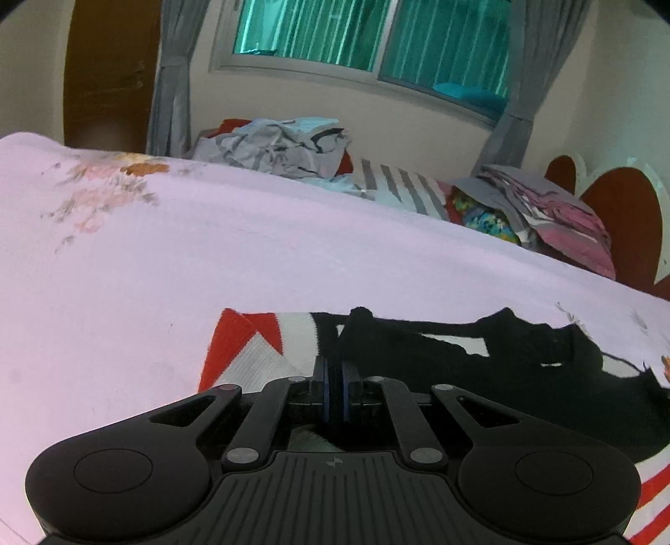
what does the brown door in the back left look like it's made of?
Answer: It looks like it's made of wood.
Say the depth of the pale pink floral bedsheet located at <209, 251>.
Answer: 22.4 cm
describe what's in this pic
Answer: A black gripper is over a black garment and red-and-white striped fabric on a pale pink floral sheet, with piles of cloth, a curtained window and a brown door behind.
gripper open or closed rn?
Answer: Looks closed, or nearly so.
